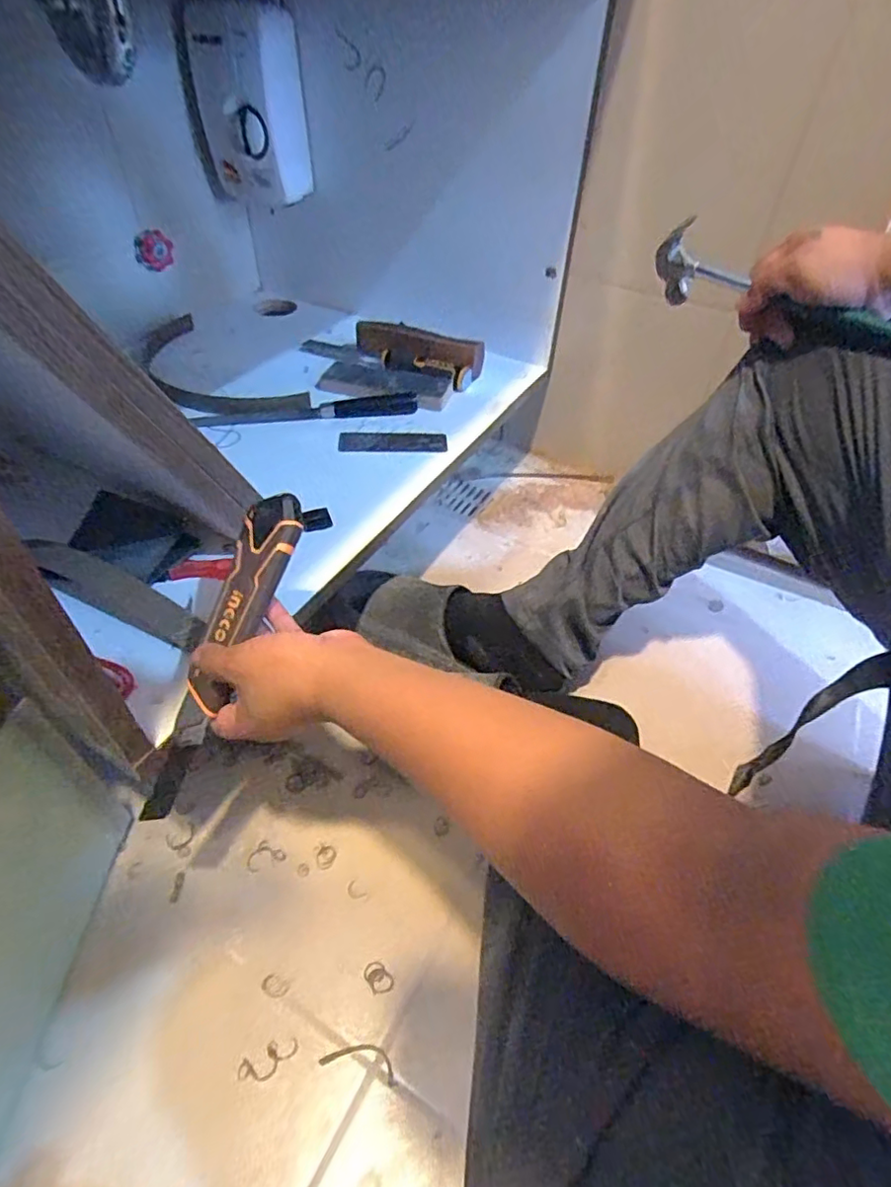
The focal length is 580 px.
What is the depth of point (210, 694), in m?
0.419
